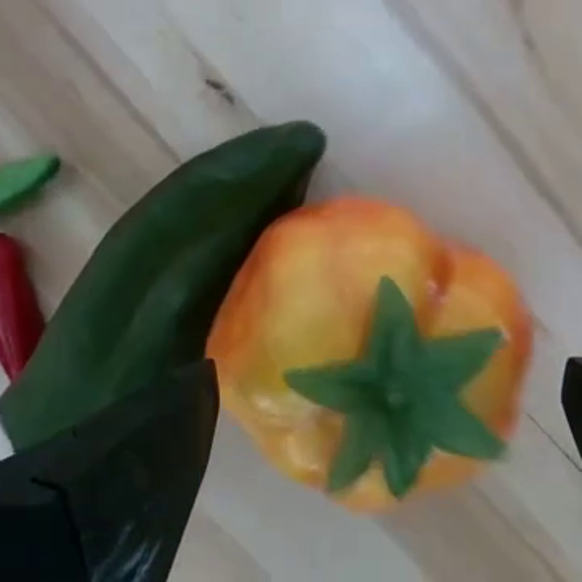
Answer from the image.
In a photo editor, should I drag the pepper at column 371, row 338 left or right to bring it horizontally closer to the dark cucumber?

left

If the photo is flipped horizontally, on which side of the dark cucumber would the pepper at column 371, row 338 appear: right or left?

left

